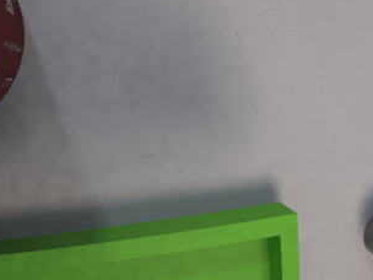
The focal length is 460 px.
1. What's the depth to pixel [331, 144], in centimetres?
18.3 cm
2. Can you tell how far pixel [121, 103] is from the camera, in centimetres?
16.8 cm
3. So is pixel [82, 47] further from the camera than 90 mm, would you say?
yep
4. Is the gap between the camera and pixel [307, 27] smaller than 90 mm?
nope
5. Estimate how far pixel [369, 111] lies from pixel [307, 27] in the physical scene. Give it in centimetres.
4.5 cm
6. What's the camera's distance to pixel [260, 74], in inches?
6.9 in
